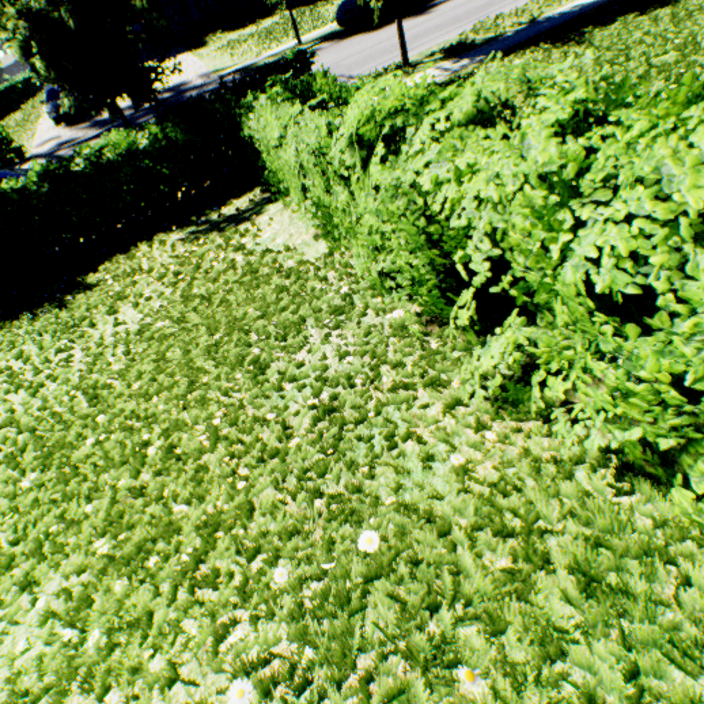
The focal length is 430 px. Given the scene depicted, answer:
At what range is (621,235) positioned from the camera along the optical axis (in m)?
1.58

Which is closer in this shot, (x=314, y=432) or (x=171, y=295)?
(x=314, y=432)

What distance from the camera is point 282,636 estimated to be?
1826mm

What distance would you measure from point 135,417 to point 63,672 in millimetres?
1920

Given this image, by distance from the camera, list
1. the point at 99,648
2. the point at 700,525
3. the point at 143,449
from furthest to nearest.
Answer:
the point at 143,449 → the point at 99,648 → the point at 700,525

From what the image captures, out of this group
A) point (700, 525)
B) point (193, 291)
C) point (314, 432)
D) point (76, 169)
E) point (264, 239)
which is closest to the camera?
point (700, 525)

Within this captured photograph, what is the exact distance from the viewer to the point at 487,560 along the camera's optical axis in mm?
1909

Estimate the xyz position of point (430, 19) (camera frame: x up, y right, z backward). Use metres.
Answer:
(12.57, 2.91, -16.13)

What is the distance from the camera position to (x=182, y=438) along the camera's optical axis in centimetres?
333

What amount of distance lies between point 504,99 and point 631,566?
2740 millimetres

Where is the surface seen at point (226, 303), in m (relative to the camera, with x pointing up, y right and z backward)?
(0.55, -1.43, -4.82)

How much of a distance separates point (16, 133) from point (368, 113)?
3030 centimetres

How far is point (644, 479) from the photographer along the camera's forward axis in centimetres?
204

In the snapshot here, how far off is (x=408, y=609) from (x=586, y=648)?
62 cm

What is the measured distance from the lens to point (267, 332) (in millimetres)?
4097

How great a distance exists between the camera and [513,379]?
2.86 m

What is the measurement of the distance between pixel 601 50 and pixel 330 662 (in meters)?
10.3

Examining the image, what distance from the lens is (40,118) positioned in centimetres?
2477

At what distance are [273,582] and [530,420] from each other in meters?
1.65

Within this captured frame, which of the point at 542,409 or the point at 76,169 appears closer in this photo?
the point at 542,409

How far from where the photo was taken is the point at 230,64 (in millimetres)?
22256

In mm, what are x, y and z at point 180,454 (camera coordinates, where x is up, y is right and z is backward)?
(-739, -1255, -3118)
